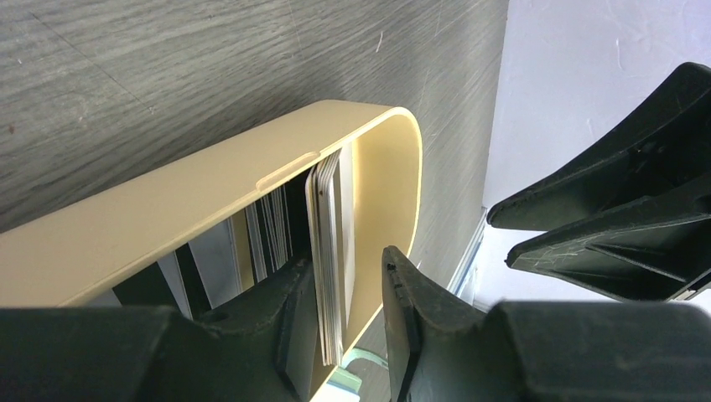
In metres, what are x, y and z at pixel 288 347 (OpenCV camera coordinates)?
(-0.013, 0.029, 0.073)

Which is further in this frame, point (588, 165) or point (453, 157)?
point (453, 157)

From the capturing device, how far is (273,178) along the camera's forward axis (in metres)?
0.096

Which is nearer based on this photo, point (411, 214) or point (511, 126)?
point (411, 214)

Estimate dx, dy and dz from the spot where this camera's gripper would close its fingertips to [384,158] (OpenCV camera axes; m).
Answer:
(0.017, -0.040, 0.030)

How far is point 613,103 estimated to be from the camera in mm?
463

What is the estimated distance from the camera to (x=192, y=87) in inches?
4.48

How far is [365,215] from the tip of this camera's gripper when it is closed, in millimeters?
48

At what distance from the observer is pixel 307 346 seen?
0.101 meters

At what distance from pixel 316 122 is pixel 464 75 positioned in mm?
274

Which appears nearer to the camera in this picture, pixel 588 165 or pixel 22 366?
pixel 22 366

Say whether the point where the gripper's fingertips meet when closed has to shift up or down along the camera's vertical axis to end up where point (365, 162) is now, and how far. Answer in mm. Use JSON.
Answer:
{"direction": "up", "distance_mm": 39}

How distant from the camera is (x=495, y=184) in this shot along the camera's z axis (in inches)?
24.31

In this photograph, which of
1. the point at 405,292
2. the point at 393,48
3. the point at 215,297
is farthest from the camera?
the point at 393,48

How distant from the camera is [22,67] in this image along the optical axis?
0.078m

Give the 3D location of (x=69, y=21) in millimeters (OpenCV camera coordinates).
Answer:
(-66, -42, 83)

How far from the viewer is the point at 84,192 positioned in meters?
0.095

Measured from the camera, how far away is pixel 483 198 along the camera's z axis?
25.28 inches

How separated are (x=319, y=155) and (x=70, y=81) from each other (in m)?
0.064

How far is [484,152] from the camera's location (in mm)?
535

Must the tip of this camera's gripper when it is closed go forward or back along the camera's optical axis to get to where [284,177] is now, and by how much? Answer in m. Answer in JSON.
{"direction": "back", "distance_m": 0.053}

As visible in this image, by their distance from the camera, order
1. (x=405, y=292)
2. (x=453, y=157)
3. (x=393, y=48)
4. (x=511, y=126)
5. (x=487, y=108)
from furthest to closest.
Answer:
1. (x=511, y=126)
2. (x=487, y=108)
3. (x=453, y=157)
4. (x=393, y=48)
5. (x=405, y=292)

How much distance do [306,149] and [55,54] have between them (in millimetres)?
63

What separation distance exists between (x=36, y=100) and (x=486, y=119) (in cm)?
49.0

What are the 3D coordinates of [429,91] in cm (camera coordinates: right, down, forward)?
(5.9, -8.9, 28.8)

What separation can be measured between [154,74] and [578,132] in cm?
55.0

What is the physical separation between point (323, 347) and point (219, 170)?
0.096 metres
